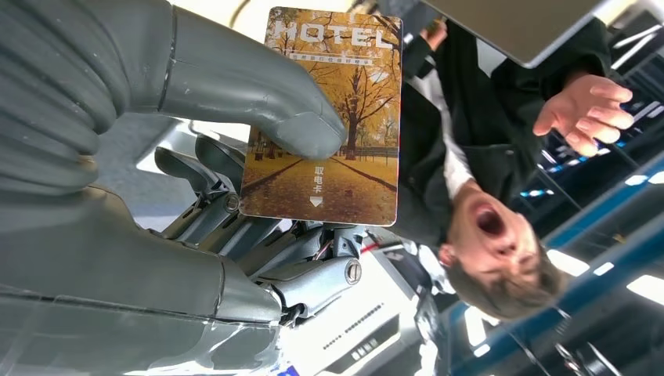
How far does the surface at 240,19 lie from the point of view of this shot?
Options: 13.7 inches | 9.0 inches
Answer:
13.7 inches
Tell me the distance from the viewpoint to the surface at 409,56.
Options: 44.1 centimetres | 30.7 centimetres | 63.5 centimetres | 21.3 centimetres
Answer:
63.5 centimetres
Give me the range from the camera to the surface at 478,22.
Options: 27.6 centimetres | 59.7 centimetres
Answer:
27.6 centimetres
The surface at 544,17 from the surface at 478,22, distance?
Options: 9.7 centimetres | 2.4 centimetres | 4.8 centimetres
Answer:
4.8 centimetres
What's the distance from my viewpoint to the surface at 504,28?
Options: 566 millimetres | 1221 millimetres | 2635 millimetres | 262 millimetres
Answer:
262 millimetres
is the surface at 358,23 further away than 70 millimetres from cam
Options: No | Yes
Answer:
Yes
